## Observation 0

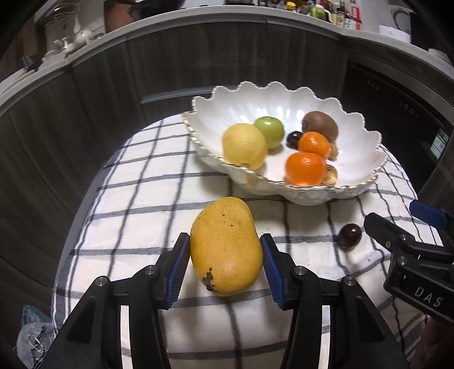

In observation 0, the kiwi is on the right.
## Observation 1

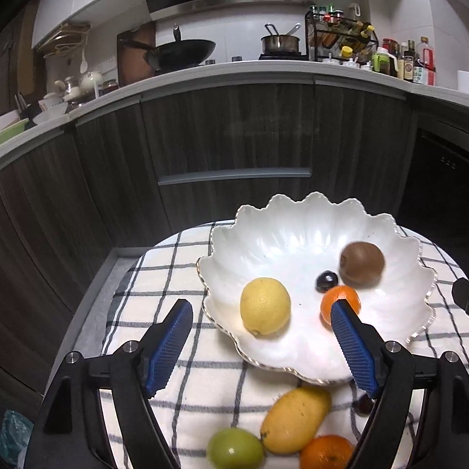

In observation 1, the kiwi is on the right.
